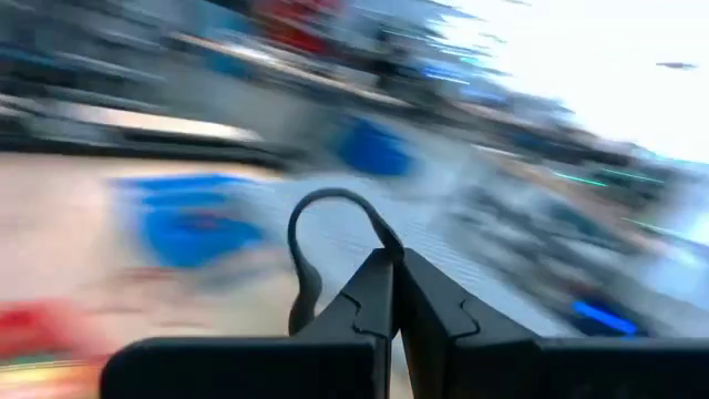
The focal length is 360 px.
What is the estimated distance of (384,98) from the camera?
3006mm

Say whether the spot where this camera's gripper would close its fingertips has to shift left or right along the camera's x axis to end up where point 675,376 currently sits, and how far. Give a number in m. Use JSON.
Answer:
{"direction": "right", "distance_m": 0.021}

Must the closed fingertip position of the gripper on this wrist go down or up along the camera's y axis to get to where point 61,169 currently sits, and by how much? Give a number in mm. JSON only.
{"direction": "up", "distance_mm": 60}

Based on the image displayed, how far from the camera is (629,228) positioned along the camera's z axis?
227.5 cm

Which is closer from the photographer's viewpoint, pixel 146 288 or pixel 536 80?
pixel 146 288

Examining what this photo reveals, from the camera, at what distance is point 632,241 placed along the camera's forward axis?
225.3cm

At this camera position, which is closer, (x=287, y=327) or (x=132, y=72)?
(x=287, y=327)

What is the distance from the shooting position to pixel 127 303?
0.340 m

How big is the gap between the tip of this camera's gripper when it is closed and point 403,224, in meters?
0.314

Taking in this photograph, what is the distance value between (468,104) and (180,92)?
219.6 centimetres

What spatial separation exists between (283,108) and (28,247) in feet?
9.311

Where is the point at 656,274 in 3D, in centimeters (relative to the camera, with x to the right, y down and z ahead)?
(183.9, 45.0, 217.5)

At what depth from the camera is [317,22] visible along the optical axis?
3.019 m

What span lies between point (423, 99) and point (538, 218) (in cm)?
131.0

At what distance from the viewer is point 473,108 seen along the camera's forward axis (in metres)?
2.872

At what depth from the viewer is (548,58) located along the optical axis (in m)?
2.726

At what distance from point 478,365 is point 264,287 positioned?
411 mm

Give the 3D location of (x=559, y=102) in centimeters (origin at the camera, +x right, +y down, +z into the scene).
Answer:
(152.0, -73.4, 265.8)

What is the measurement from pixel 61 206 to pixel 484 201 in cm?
264.3

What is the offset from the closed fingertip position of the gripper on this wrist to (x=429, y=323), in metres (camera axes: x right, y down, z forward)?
(0.004, 0.005, -0.040)

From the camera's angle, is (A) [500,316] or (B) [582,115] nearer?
(A) [500,316]

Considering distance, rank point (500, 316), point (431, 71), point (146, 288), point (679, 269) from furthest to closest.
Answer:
point (431, 71) → point (679, 269) → point (146, 288) → point (500, 316)

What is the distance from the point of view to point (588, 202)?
238.5cm

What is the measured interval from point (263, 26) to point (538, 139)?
2.195 m

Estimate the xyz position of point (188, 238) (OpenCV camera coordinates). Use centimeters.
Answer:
(-19.2, 4.4, 41.0)

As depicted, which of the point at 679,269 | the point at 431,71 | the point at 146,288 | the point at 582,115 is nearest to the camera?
the point at 146,288

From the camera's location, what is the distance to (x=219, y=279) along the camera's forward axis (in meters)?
0.412
